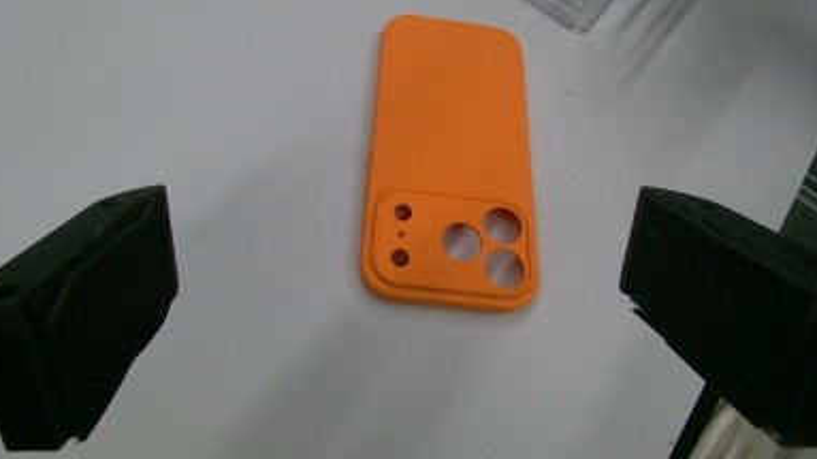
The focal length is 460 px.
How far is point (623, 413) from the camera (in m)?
0.19
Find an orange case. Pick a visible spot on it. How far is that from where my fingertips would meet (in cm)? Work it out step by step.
Where the fingertips would meet: pixel (410, 211), depth ≈ 11.2 cm
Orange case: pixel (449, 159), depth ≈ 21.4 cm
Forward = object depth - fingertip depth = 21.4 - 11.2 = 10.2 cm
Right of the fingertips ≈ 2.7 cm
Down from the fingertips ≈ -2.2 cm
Total distance = sqrt(forward^2 + right^2 + down^2) = sqrt(10.2^2 + 2.7^2 + (-2.2)^2) = 10.8 cm
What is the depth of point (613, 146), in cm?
24.2
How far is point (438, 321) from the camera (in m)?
0.20
